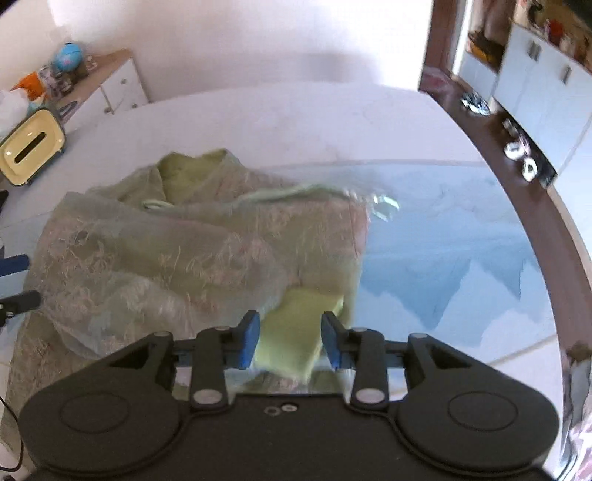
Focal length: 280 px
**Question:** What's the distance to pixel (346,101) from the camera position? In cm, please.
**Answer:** 43.1

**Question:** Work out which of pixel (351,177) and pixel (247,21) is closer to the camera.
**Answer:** pixel (351,177)

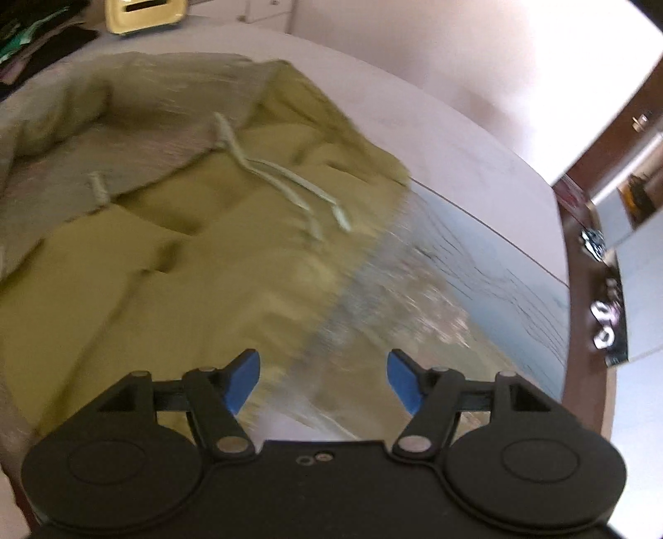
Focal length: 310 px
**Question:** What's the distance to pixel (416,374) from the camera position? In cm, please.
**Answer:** 10.1

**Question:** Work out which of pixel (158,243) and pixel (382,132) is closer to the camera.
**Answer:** pixel (158,243)

